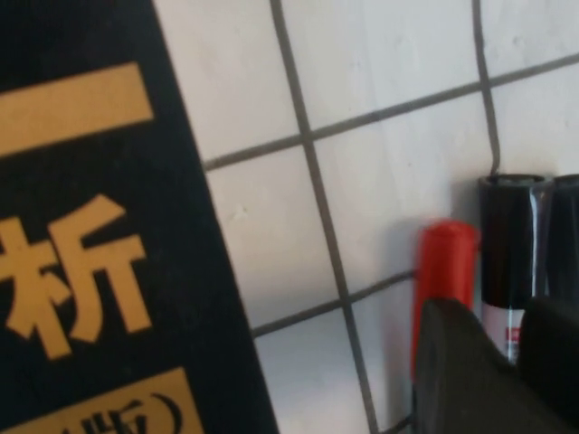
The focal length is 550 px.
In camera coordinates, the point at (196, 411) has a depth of 80 millimetres.
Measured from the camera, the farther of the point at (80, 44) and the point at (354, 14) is the point at (354, 14).
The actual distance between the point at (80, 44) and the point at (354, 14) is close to 62 millimetres.
